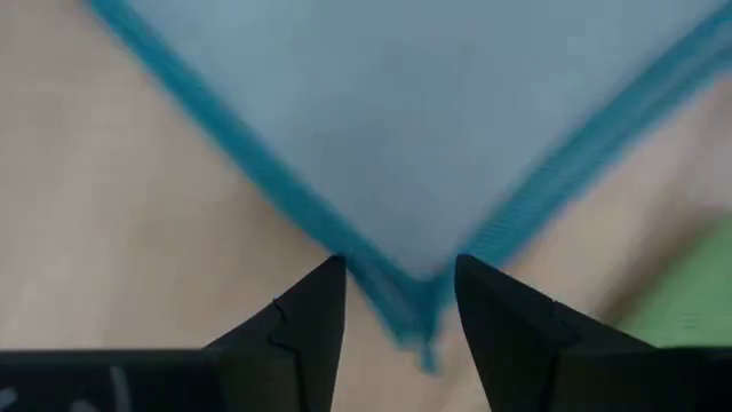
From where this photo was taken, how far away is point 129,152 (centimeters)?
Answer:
~10.5 cm
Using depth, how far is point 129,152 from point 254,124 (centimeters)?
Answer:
~3.6 cm
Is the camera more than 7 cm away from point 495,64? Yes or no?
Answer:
Yes
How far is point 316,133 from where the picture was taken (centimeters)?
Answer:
~11.4 cm
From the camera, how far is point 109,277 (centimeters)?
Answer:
~10.9 cm
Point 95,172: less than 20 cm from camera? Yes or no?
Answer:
Yes
